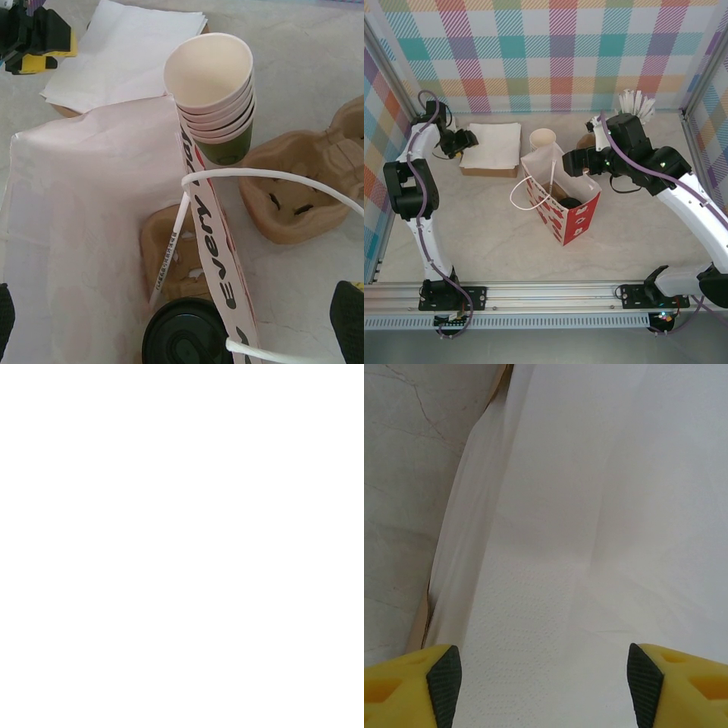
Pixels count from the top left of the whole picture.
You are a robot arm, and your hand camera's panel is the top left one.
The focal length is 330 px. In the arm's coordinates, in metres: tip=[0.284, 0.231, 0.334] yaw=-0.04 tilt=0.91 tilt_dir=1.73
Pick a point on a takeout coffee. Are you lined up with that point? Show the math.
Takeout coffee: at (183, 342)
Where the gripper would land if lowered vertically: (241, 319)
Error right in the image ≈ -0.042 m
Error up in the image ≈ -0.020 m
Image right, in the arm's axes = (cos(yaw), sin(yaw)) = (cos(-0.04), sin(-0.04)) = (0.999, -0.040)
Image up, in the arm's axes = (-sin(yaw), cos(yaw)) = (0.040, 0.999)
Move = error right × image right + error up × image up = -0.042 × (0.999, -0.040) + (-0.020) × (0.040, 0.999) = (-0.043, -0.018) m
Goal = tip + move = (0.284, 0.231) + (-0.043, -0.018) = (0.241, 0.213) m
Length of the move = √((-0.043)² + (-0.018)²) = 0.047 m
Lined up (within 0.02 m)? 0.047 ≥ 0.02, so no
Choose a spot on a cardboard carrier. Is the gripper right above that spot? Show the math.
Cardboard carrier: at (157, 243)
Where the gripper would land if lowered vertically: (241, 319)
Error right in the image ≈ -0.090 m
Error up in the image ≈ 0.086 m
Image right, in the arm's axes = (cos(yaw), sin(yaw)) = (cos(-0.04), sin(-0.04)) = (0.999, -0.040)
Image up, in the arm's axes = (-sin(yaw), cos(yaw)) = (0.040, 0.999)
Move = error right × image right + error up × image up = -0.090 × (0.999, -0.040) + 0.086 × (0.040, 0.999) = (-0.086, 0.090) m
Goal = tip + move = (0.284, 0.231) + (-0.086, 0.090) = (0.198, 0.321) m
Length of the move = √((-0.086)² + 0.090²) = 0.124 m
Lined up (within 0.02 m)? 0.124 ≥ 0.02, so no
